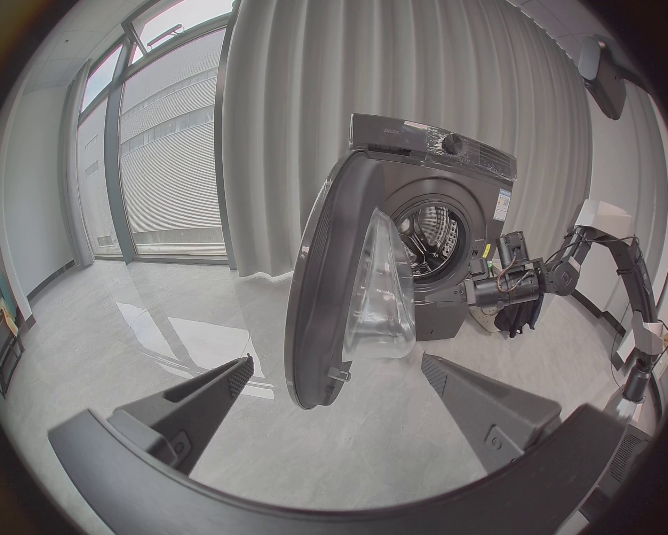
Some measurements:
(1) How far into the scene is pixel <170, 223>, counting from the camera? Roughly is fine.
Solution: About 1.20 meters from the camera.
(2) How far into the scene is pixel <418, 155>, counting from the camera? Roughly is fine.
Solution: About 0.43 meters from the camera.
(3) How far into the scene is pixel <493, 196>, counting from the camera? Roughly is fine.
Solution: About 0.46 meters from the camera.
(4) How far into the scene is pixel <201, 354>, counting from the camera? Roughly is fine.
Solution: About 0.64 meters from the camera.
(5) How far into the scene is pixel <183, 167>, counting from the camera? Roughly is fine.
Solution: About 0.97 meters from the camera.
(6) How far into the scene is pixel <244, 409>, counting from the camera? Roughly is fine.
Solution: About 0.47 meters from the camera.
